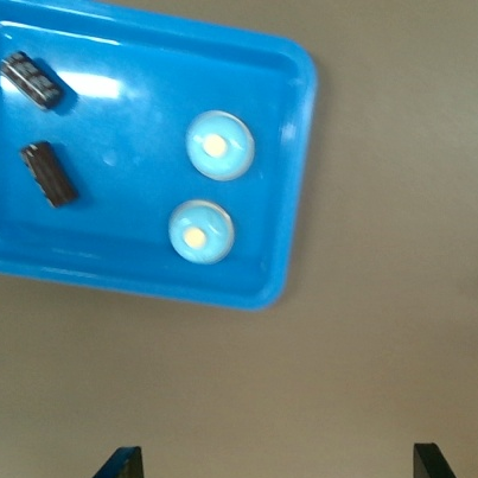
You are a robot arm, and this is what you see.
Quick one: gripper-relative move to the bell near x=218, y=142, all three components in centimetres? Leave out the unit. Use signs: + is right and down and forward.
[-7.0, -16.2, 28.4]

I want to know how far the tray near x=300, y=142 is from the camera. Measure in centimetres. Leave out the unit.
43.9

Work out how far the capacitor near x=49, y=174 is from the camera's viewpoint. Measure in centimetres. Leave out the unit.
44.9

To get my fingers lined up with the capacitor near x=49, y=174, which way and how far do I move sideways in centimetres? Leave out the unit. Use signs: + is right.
-24.2

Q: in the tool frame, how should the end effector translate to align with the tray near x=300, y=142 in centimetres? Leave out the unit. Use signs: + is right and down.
[0.6, -16.4]

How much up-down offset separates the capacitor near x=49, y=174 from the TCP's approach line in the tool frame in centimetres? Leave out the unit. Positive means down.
-13.6

